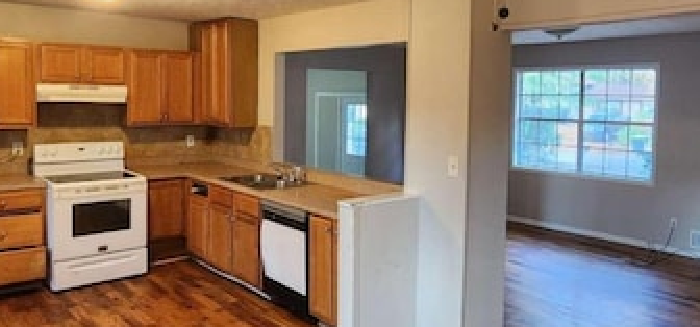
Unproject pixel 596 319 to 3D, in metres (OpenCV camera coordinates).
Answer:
(1.74, 1.09, 4.08)

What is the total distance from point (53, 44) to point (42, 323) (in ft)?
7.17

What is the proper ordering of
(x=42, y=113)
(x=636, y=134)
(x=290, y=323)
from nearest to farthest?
(x=290, y=323)
(x=42, y=113)
(x=636, y=134)

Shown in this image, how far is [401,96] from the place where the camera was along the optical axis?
762 cm

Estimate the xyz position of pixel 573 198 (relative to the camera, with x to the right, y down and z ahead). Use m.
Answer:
(2.59, 0.40, 6.59)

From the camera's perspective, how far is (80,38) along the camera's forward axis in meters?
5.09

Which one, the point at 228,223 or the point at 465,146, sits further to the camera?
the point at 228,223

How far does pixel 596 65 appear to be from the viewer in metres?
6.23

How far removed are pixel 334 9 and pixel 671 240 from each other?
13.6 ft

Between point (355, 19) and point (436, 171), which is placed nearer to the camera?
point (436, 171)

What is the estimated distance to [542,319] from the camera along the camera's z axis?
13.4 feet

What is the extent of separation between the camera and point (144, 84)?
17.2 feet

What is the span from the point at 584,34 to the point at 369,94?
2857 mm

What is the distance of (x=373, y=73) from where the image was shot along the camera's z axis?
7637mm

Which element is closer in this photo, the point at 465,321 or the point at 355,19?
the point at 465,321

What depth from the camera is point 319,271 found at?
3.82 meters

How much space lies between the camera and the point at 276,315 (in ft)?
13.7

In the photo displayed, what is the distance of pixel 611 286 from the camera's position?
477cm

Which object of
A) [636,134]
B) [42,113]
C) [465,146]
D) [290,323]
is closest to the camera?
[465,146]

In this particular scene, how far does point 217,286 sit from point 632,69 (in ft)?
15.5

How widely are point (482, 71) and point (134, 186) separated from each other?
121 inches

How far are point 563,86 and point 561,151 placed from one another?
0.77m

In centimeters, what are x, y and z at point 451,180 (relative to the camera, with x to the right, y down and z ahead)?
(58, 9, 328)
